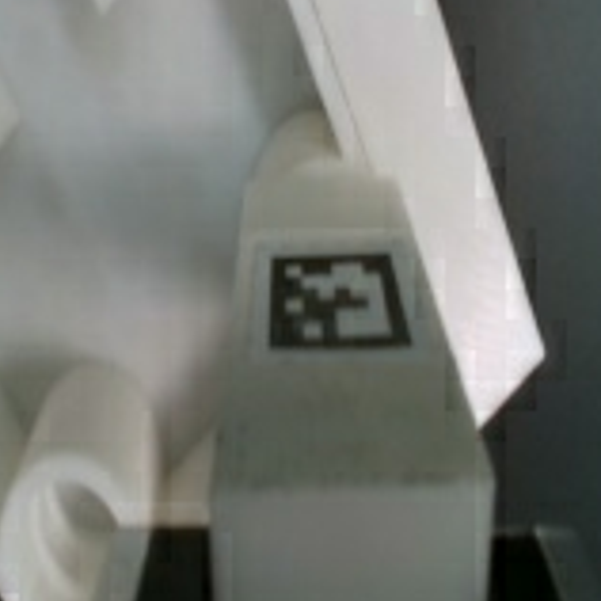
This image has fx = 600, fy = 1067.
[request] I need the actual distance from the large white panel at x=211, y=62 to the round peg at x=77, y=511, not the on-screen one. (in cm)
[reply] approx. 7.8 cm
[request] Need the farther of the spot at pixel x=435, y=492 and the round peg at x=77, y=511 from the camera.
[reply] the round peg at x=77, y=511
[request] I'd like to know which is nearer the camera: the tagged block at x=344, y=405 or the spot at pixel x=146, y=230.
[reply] the tagged block at x=344, y=405
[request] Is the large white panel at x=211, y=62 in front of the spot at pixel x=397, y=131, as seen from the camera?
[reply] no
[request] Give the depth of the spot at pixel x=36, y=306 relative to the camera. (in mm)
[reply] approx. 155 mm
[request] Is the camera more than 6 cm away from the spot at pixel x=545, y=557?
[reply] yes
